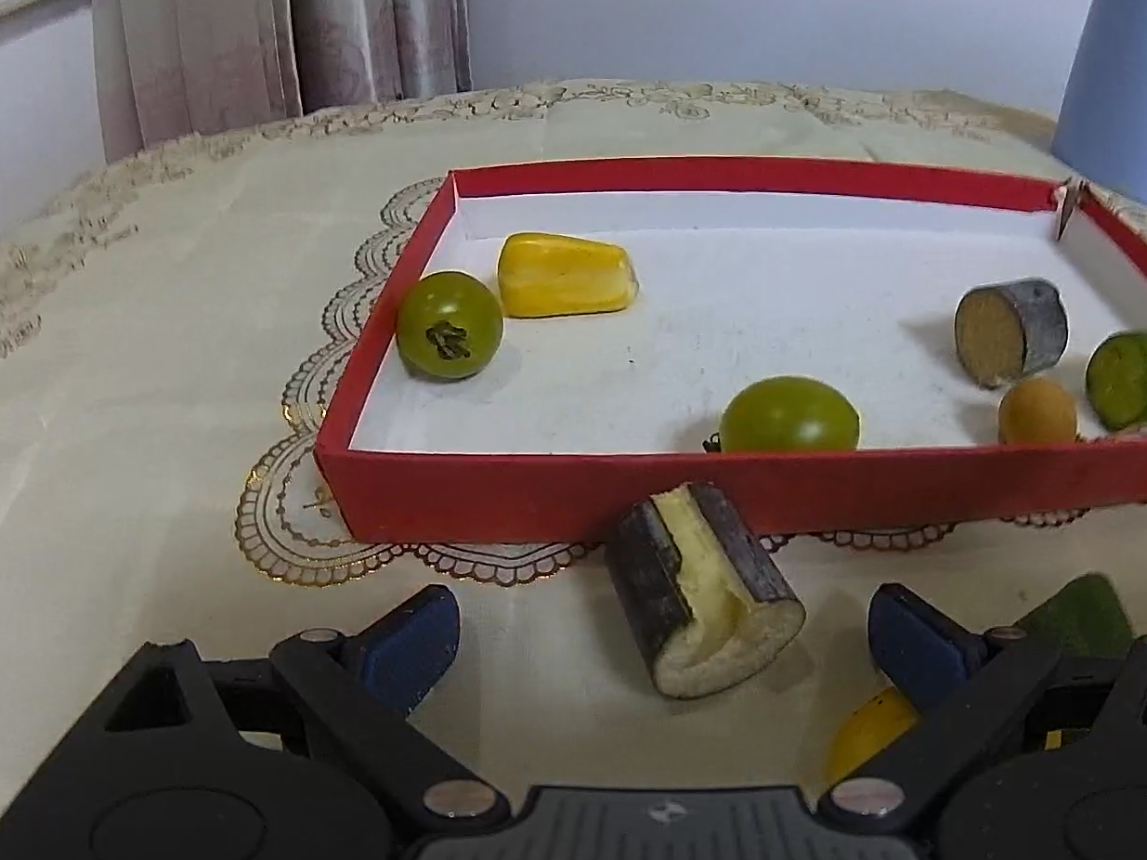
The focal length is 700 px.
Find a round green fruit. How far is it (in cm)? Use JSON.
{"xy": [447, 327], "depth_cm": 20.1}
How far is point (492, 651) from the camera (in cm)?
15.1
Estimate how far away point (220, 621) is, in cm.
14.8
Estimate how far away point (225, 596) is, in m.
0.154
